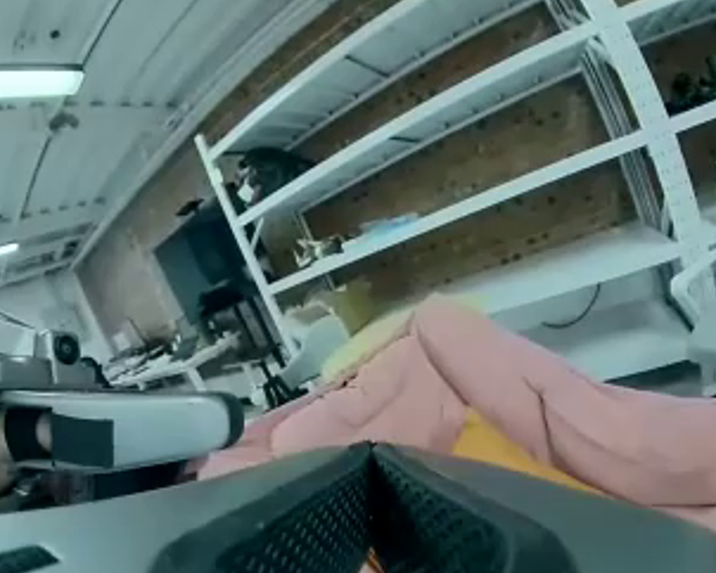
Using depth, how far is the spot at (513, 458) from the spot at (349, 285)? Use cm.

146 centimetres

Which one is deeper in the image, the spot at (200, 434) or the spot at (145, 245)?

That's the spot at (145, 245).

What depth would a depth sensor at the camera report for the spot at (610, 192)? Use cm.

Approximately 158 centimetres.

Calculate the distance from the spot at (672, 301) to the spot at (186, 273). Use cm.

Roughly 316 centimetres in a straight line.

